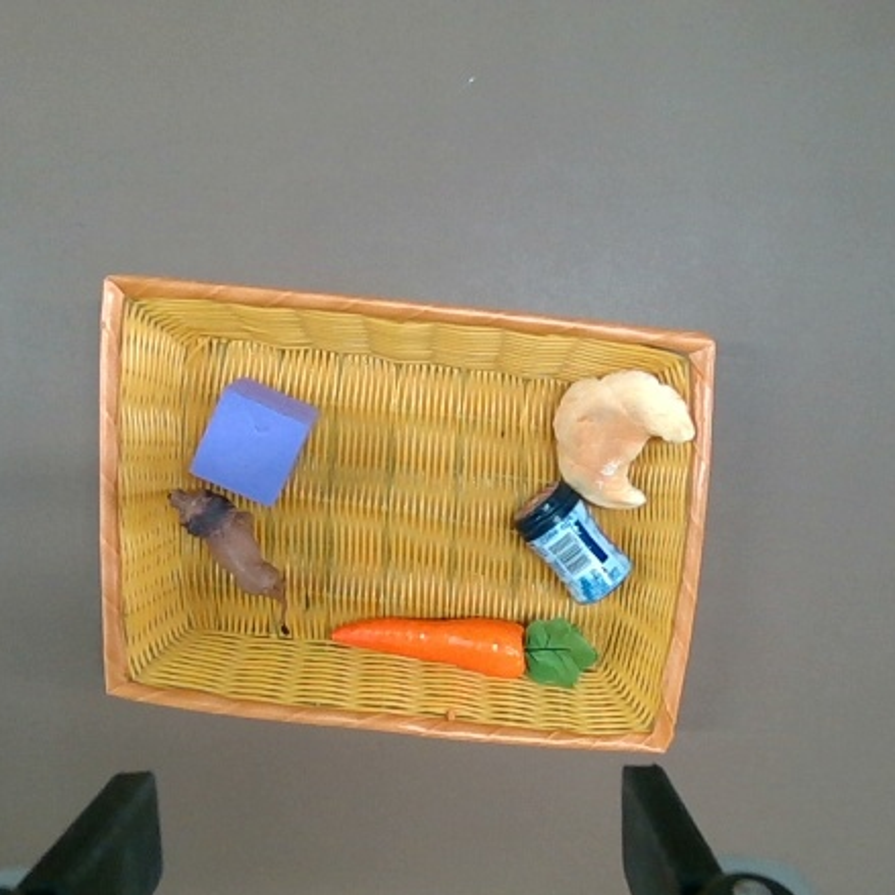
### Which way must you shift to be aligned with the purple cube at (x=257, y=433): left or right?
Left

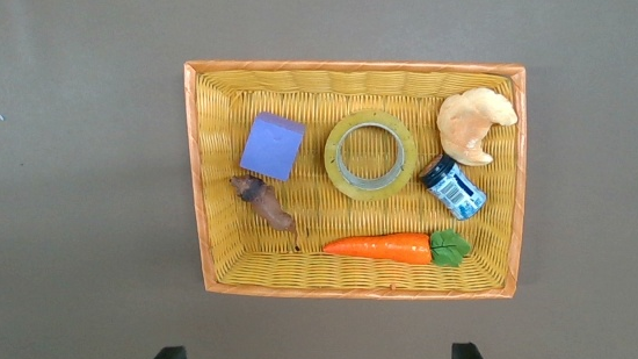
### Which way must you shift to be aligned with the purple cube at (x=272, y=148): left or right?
Left

